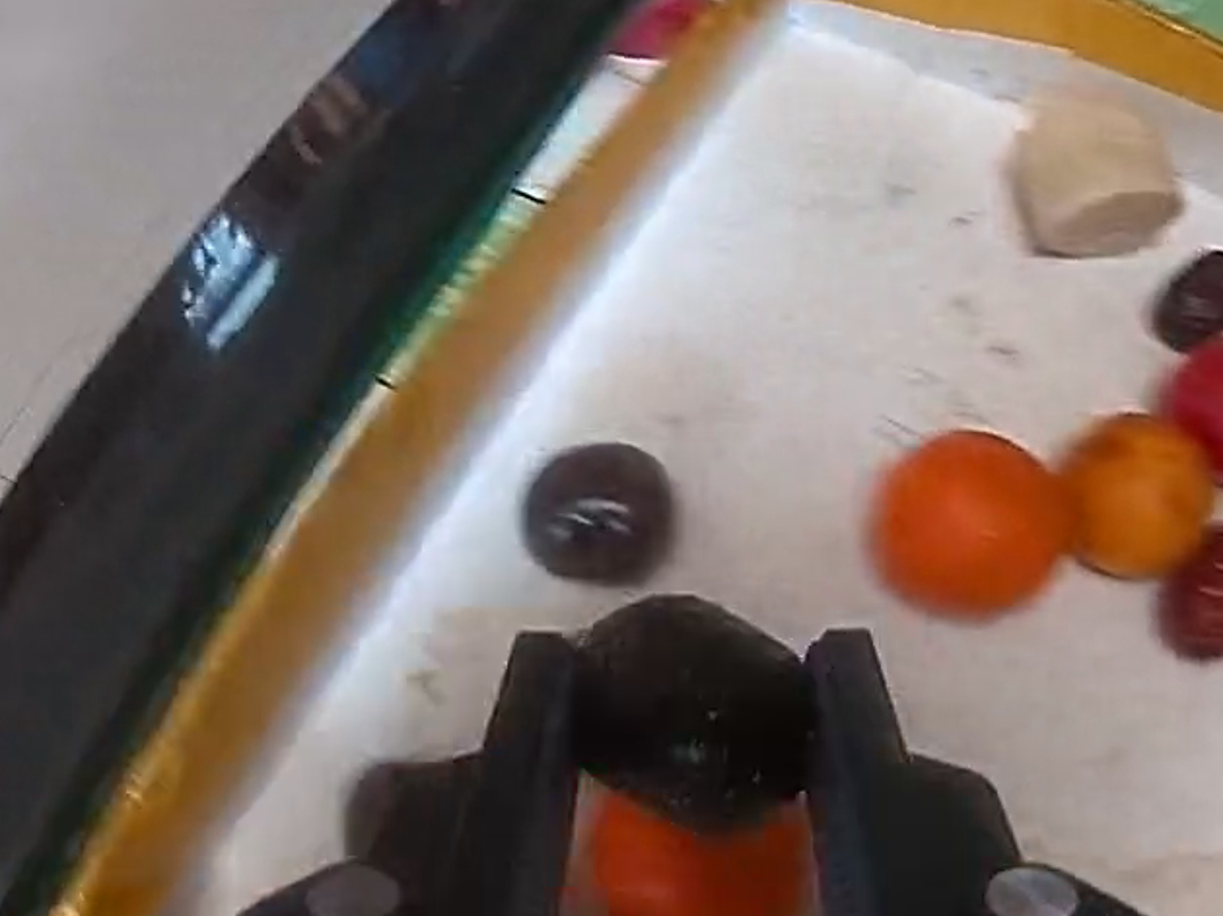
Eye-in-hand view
- is the bright orange at pixel x=967, y=516 over 0.6in wide
Write 1 for yes and 0 for no.
- 1
- How far does the dark brown round fruit at pixel x=1214, y=596 sit from the bright orange at pixel x=967, y=516?
- about 2.2in
